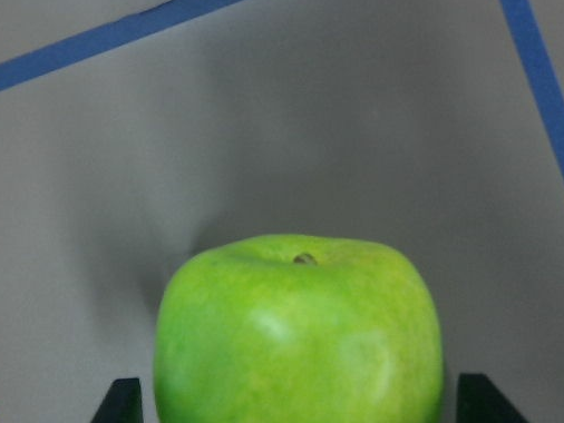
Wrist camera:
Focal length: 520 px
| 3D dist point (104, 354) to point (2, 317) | 0.040 meters |
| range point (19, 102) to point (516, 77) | 0.181 meters |
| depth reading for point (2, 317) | 0.188 meters |
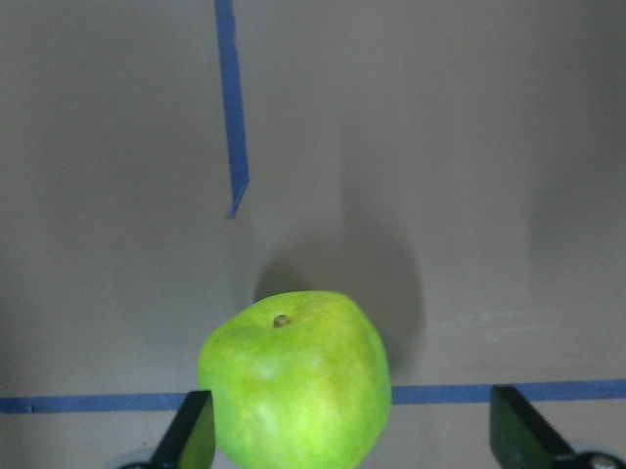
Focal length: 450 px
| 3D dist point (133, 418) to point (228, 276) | 0.101 meters |
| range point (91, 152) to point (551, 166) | 0.235 meters |
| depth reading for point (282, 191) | 0.234 meters |
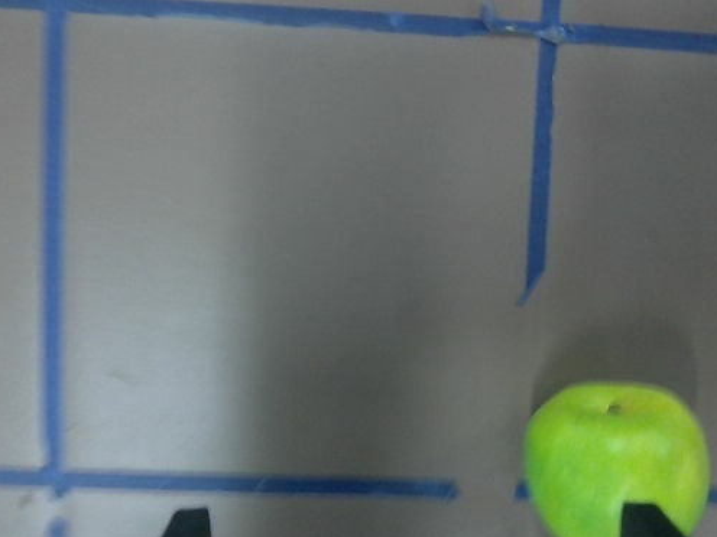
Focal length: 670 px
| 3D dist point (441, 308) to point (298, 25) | 0.159 meters |
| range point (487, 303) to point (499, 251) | 0.027 meters |
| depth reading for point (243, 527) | 0.345 meters |
